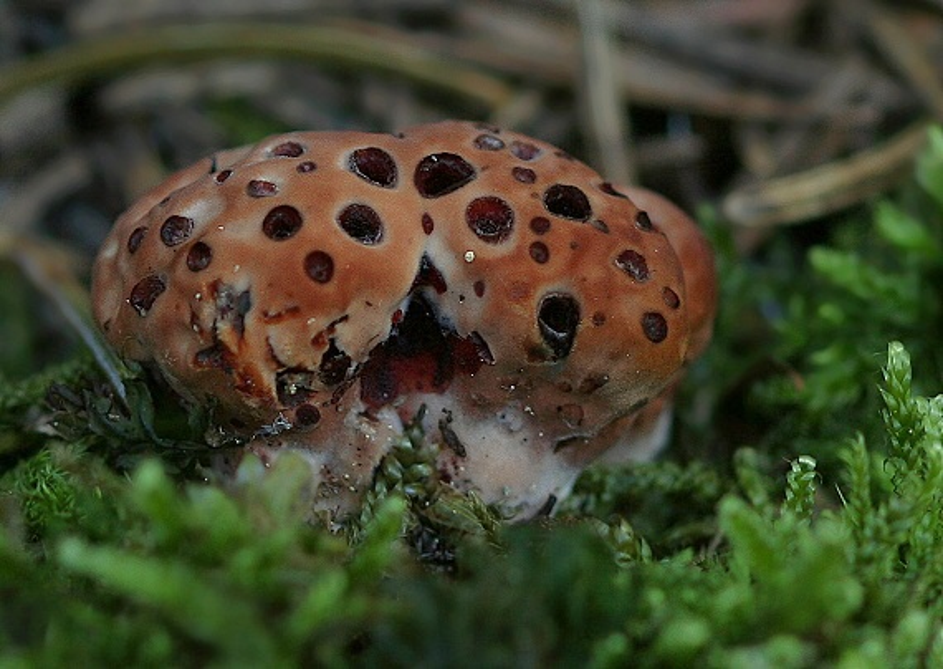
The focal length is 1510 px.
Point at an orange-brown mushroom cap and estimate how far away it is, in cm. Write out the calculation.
Location: (411, 300)
Opposite edges: (93, 275), (708, 325)
Size in pixels = √((708 − 93)² + (325 − 275)²) = 617 px
Actual size ≈ 4.5 cm
Distance from the camera = focal length × actual size ÷ size in pixels = 1510 × 4.5 ÷ 617 = 11.0 cm
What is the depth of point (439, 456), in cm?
11.6
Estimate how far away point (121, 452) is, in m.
0.114
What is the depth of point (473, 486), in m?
0.117
